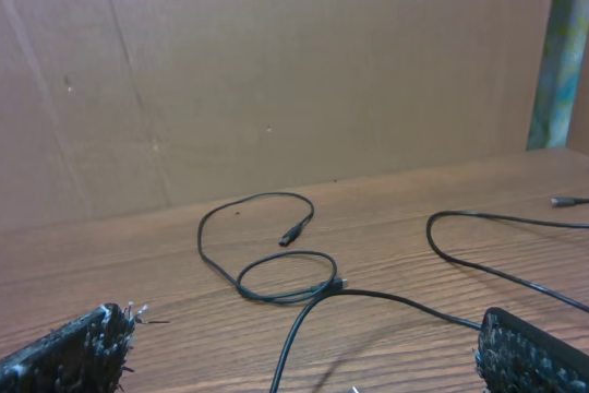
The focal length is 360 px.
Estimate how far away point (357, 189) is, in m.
0.601
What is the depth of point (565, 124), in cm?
64.6
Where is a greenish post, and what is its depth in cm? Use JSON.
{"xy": [562, 70], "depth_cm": 61.1}
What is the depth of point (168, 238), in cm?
52.8
